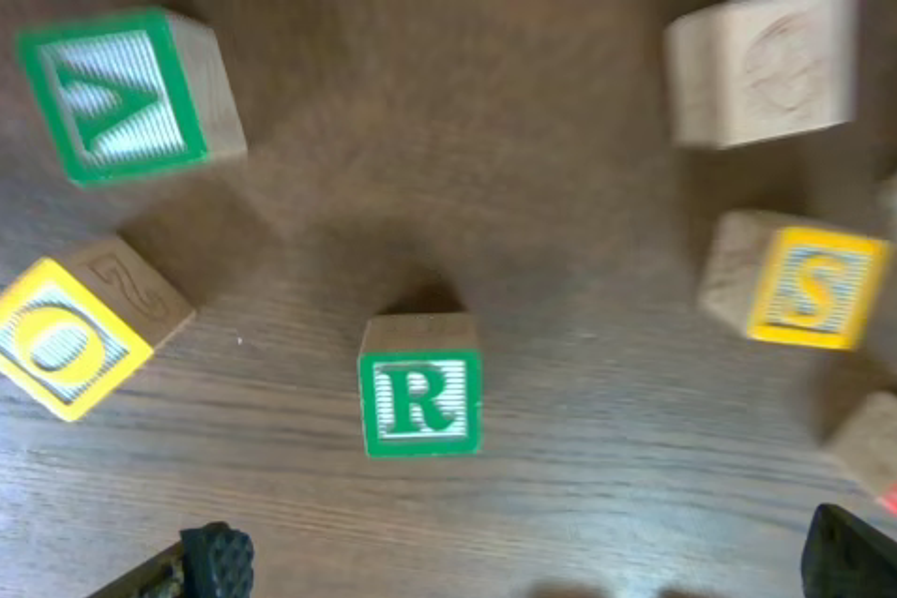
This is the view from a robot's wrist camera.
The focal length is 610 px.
Aligning the TCP with the yellow block at (49, 336) requires a shift to the left.
The side-to-side move that centers the gripper on the wooden letter block at (421, 357) is 2.1cm left.
Along where the gripper points, the separation between its tips and the yellow block at (49, 336) is 5.5cm.
